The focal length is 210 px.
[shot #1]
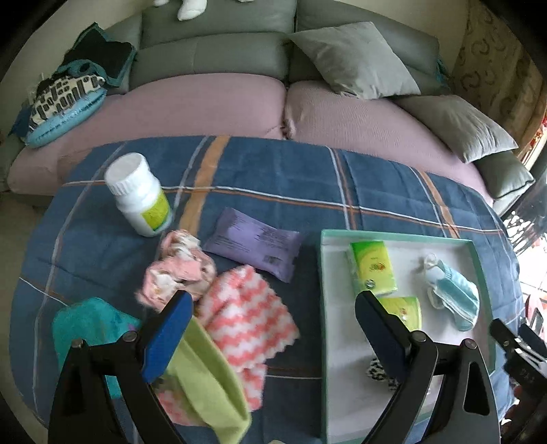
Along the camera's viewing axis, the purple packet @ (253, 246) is 0.226 m out.
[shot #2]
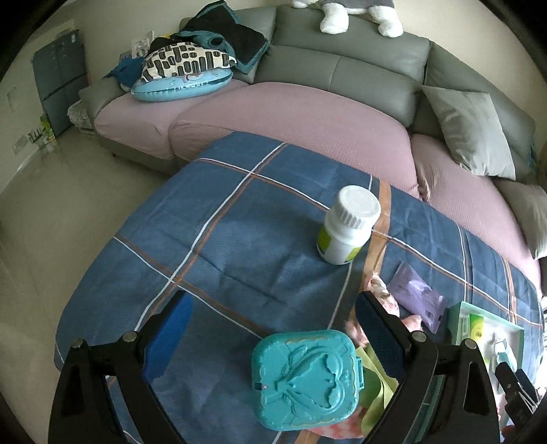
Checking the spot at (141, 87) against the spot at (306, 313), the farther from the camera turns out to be the spot at (141, 87).
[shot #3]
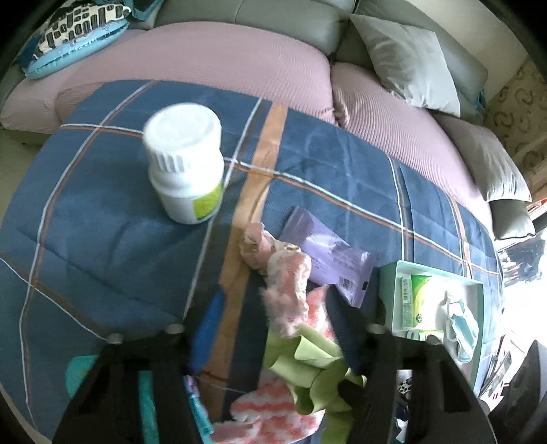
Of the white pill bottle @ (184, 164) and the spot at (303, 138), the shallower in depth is the white pill bottle @ (184, 164).
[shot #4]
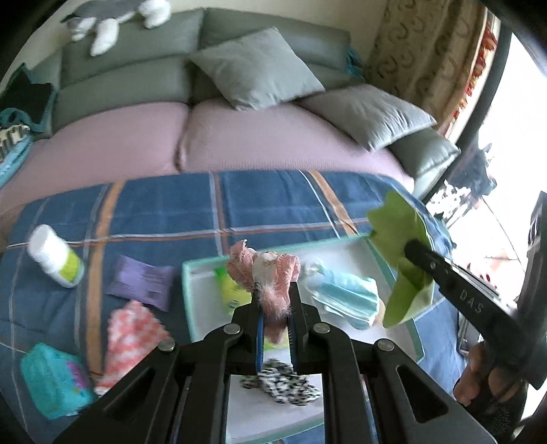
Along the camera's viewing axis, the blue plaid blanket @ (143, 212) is 0.302 m out.
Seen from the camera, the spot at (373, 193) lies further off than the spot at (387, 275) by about 0.153 m.
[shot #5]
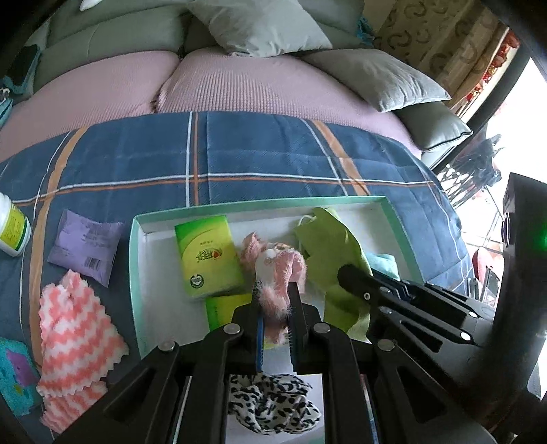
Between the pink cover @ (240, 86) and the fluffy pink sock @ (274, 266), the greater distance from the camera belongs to the pink cover.
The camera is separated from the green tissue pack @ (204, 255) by 0.156 m.
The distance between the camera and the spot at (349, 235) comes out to 0.154 m.
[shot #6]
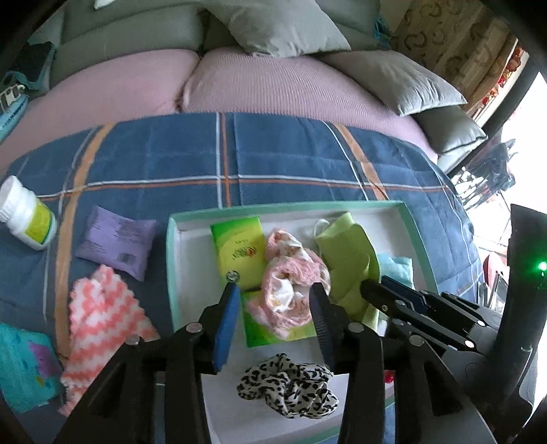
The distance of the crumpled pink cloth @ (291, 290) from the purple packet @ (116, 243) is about 0.172 m.
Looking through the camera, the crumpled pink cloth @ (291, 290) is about 0.150 m away.
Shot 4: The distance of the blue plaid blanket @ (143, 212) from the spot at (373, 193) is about 0.481 m.
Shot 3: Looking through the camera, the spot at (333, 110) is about 0.372 m away.
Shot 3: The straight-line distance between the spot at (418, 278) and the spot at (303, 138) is 0.227 m.
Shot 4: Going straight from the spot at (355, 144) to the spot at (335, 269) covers 0.474 m.
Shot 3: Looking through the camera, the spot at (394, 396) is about 0.042 m away.
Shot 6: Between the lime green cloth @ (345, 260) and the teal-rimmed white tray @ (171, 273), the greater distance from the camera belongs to the lime green cloth.
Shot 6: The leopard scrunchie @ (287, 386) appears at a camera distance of 0.121 m.
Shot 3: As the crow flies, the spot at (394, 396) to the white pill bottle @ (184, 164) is 0.144 m.
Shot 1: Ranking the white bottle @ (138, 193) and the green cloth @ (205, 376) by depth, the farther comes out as the white bottle.
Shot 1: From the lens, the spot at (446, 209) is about 0.304 m away.
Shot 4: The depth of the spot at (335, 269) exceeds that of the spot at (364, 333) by 0.055 m.
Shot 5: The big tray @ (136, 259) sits 0.145 m from the camera.
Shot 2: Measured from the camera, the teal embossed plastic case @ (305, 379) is 0.121 m away.
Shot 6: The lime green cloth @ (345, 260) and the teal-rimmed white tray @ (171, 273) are 0.153 m apart.
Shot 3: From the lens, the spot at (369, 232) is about 0.230 m away.
